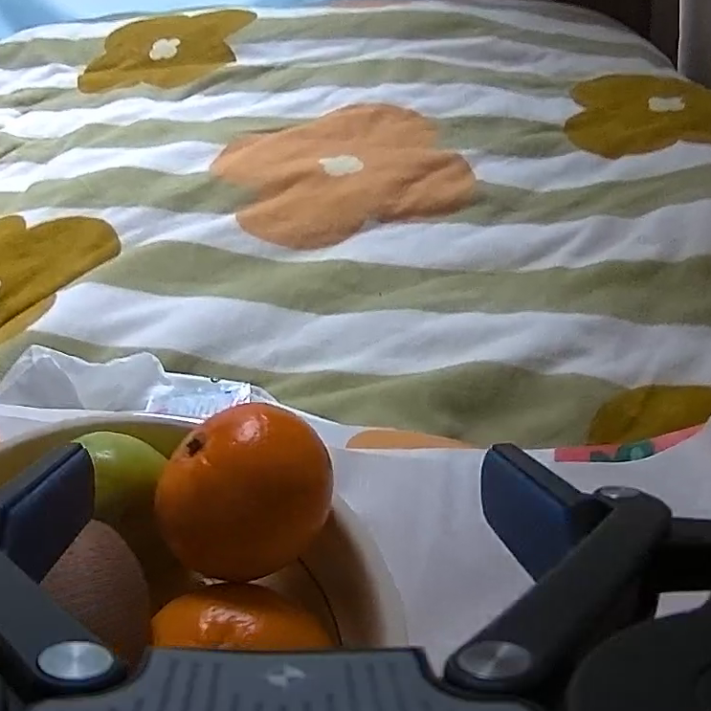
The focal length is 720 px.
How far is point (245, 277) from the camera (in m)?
0.663
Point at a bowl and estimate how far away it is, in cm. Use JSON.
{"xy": [339, 580], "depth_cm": 21.4}
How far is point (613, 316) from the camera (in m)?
0.554
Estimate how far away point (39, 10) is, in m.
1.494
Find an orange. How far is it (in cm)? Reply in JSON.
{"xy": [243, 493], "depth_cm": 19.8}
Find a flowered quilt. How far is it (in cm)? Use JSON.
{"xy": [477, 221], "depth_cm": 69.0}
